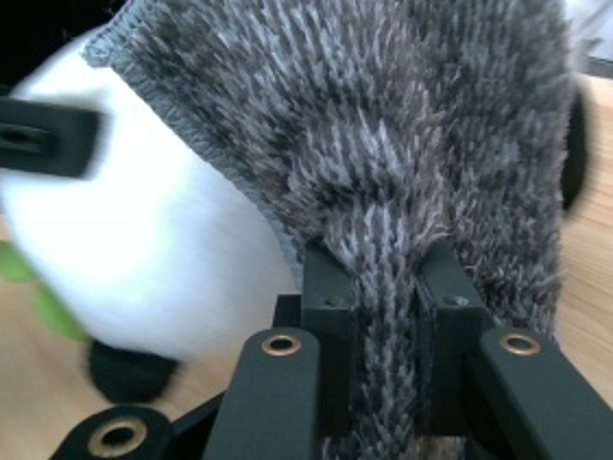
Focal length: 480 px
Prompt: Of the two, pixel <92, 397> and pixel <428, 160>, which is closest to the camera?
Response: Pixel <428, 160>.

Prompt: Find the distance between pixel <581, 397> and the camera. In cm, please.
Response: Roughly 5.8 centimeters.

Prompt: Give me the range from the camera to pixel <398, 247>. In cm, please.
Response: Roughly 8.4 centimeters.

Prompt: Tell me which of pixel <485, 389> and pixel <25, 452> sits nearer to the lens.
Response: Pixel <485, 389>.

